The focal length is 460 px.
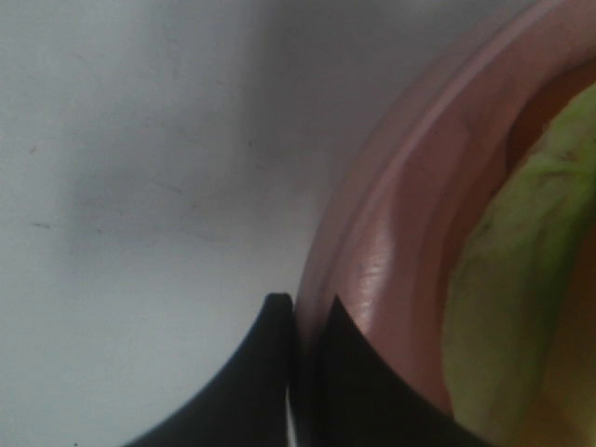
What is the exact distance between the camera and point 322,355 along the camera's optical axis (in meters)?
0.088

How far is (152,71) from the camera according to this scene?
149mm

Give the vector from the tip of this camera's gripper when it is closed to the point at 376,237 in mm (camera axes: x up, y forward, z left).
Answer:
(23, 6, -21)

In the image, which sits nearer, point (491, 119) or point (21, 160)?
point (491, 119)

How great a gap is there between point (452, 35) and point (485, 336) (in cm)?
11.2

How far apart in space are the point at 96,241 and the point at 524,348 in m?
0.139

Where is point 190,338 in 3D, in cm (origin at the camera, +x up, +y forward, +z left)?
(-5.4, 18.9, 4.3)

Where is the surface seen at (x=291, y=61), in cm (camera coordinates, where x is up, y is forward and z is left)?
(5.0, 16.2, 0.2)

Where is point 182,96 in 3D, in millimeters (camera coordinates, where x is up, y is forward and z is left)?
(36, 155, 38)

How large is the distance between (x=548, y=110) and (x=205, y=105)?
10.4 cm

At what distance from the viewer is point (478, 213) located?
5.15 inches

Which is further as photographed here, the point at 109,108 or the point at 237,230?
the point at 237,230

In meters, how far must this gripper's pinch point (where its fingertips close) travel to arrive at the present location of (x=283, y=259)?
0.070

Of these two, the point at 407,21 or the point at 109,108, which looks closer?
the point at 109,108

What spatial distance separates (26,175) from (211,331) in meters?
0.090

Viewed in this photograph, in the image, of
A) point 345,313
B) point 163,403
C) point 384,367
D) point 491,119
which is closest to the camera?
point 384,367

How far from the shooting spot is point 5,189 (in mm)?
148

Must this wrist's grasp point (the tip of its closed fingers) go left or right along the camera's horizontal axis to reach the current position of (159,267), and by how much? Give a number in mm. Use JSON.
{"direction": "left", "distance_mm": 52}

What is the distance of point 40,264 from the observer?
6.30 inches

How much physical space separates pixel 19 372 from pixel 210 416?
14.1 centimetres

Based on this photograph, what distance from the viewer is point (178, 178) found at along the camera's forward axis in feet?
0.538

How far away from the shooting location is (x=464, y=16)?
17.7cm

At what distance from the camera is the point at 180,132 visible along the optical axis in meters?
0.159

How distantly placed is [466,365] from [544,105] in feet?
0.245

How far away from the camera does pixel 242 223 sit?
0.584 feet

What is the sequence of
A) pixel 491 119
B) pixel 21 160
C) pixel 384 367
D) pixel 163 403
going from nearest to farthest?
pixel 384 367, pixel 491 119, pixel 21 160, pixel 163 403

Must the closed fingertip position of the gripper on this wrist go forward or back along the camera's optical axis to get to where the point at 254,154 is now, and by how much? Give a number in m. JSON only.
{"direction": "forward", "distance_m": 0.049}
